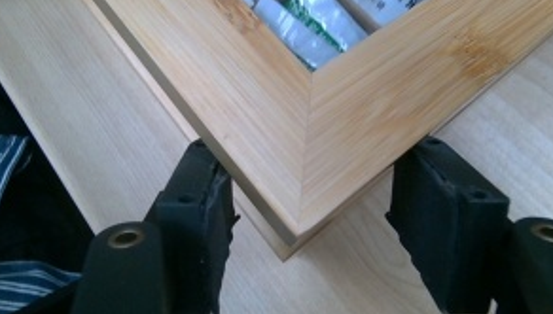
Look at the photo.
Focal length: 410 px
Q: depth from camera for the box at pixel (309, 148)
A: 8 centimetres
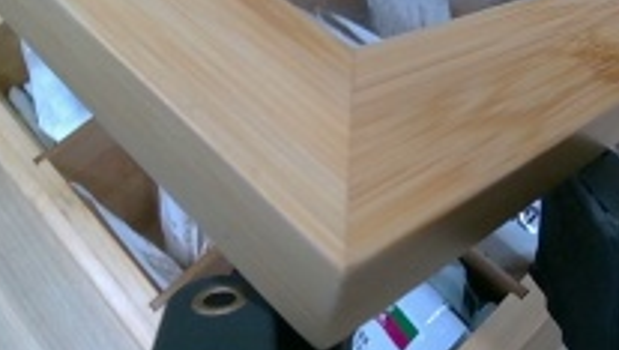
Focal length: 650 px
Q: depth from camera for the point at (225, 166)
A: 7 centimetres
